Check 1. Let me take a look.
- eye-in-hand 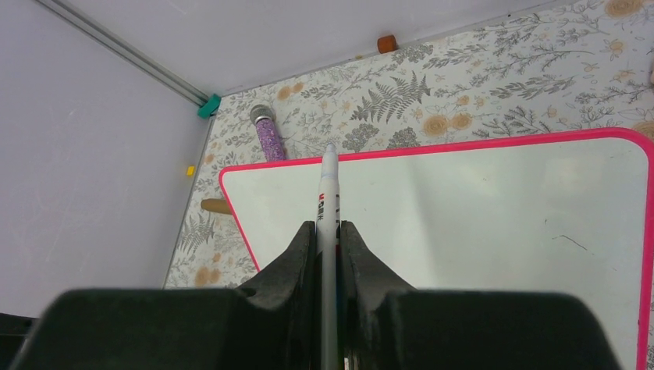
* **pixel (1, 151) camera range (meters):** 0.621
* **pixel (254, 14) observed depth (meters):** 0.651
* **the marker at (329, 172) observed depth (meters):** 0.148
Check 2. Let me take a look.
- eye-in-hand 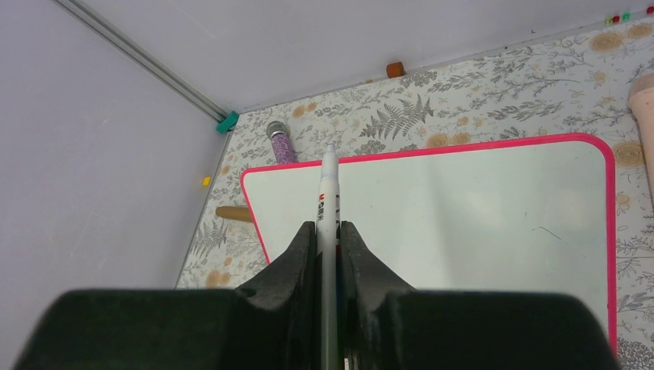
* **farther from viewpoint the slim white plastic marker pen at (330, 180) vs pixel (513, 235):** pixel (513, 235)
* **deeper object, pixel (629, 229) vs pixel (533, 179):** pixel (629, 229)
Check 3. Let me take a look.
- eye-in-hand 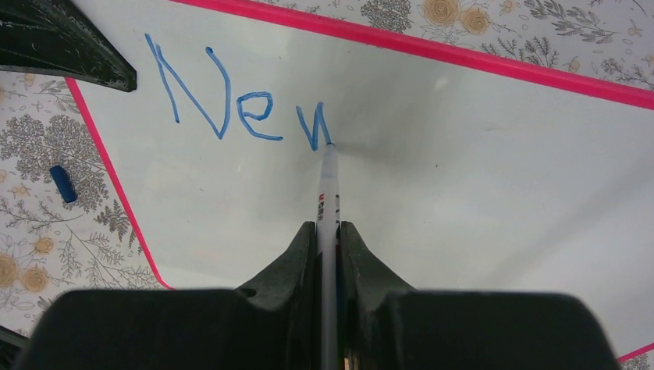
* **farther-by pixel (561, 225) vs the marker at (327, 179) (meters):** 0.032
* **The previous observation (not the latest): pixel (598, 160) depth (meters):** 0.253
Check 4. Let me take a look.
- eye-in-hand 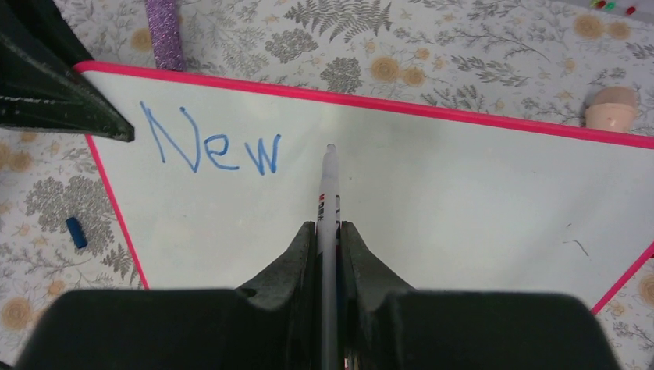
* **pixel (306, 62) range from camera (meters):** 0.479
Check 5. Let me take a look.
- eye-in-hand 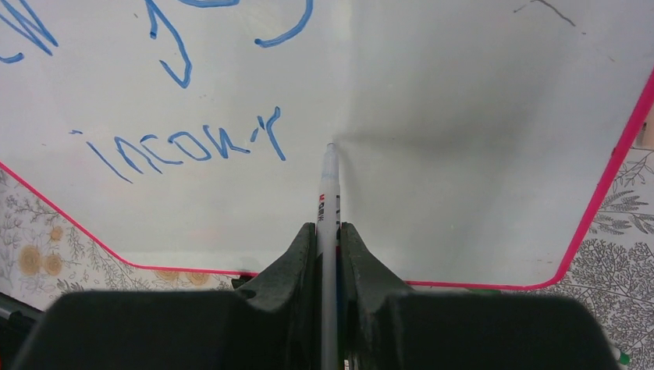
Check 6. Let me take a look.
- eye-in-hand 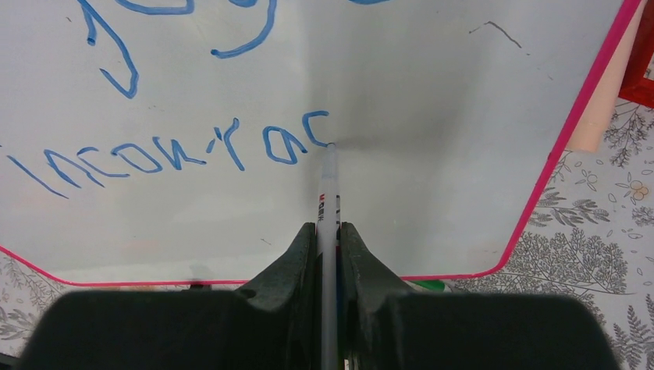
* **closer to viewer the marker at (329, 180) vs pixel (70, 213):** marker at (329, 180)
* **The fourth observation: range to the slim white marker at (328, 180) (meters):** 0.152
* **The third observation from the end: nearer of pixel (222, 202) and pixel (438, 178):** pixel (438, 178)
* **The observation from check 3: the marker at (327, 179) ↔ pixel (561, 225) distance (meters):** 0.136
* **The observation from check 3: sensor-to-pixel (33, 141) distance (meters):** 0.383
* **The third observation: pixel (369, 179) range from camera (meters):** 0.188
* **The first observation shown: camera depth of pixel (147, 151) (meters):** 0.850
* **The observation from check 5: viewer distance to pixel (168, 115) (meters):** 0.203
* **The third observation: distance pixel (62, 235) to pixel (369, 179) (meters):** 0.378
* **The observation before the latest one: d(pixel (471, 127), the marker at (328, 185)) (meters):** 0.086
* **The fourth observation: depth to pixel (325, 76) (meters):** 0.473
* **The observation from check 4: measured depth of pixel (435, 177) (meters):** 0.225
